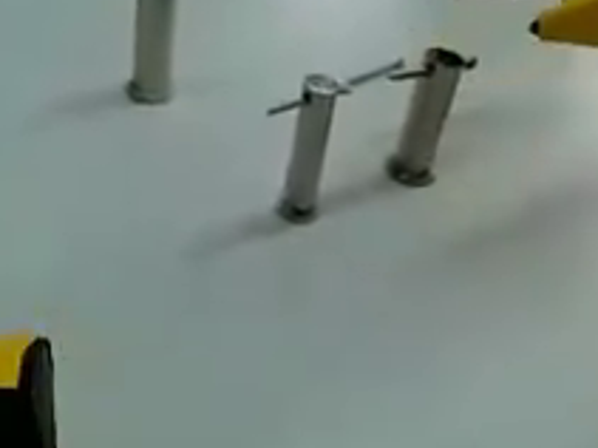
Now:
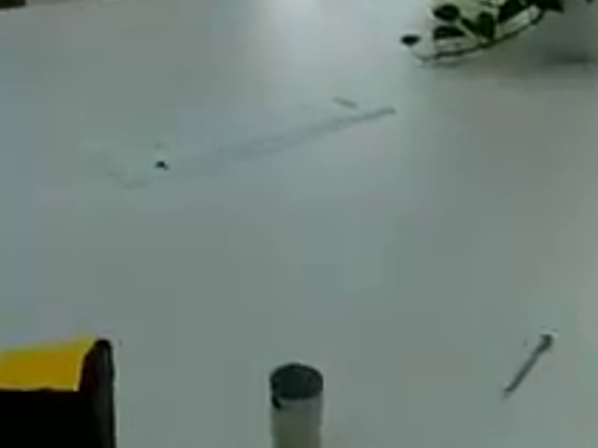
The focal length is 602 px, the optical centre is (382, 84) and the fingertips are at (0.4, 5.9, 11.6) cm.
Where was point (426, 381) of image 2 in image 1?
[283, 67]
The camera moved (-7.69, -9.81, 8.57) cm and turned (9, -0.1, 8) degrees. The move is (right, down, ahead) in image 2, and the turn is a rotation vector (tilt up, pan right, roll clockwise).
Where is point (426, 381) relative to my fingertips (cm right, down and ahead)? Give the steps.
In image 1: (283, 67)
Lens distortion: too large to triangulate
Depth ≈ 28.1 cm
Right of the camera ≈ 2.2 cm
Down from the camera ≈ 15.2 cm
From the fingertips = (right, down, depth) - fingertips = (2.2, 15.2, 28.1) - (0.4, 5.9, 11.6) = (1.8, 9.3, 16.5) cm
Between the fingers? no
